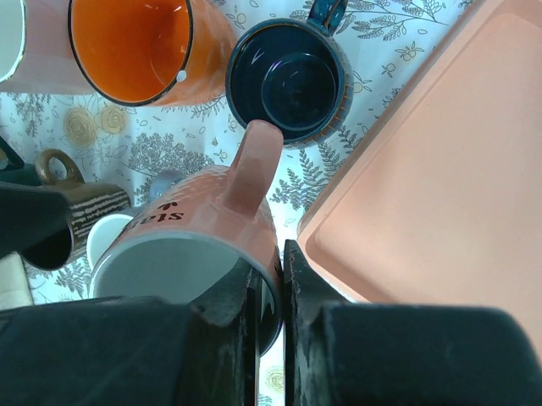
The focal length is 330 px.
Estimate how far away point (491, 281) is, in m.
0.249
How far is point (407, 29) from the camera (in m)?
0.236
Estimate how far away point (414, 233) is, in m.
0.254
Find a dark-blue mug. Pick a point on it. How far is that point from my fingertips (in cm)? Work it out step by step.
Where the fingertips would meet: at (270, 249), depth ≈ 14.9 cm
Dark-blue mug: at (289, 75), depth ≈ 25.9 cm
Forward = object depth - fingertip depth = 25.9 - 14.9 = 11.0 cm
Right of the fingertips ≈ 1.3 cm
Down from the fingertips ≈ -12.2 cm
Straight-line distance = √(forward² + right² + down²) = √(11.0² + 1.3² + (-12.2)²) = 16.5 cm
